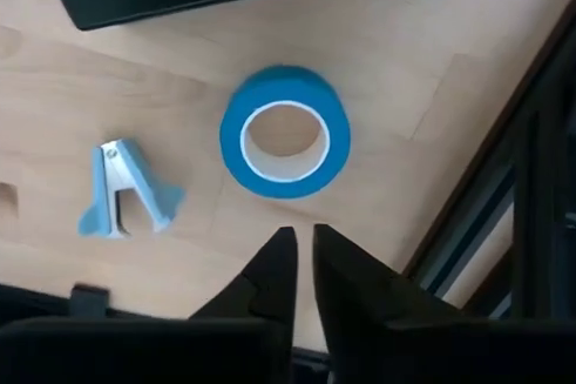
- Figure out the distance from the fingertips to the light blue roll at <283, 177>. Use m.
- Roughly 0.085 meters.
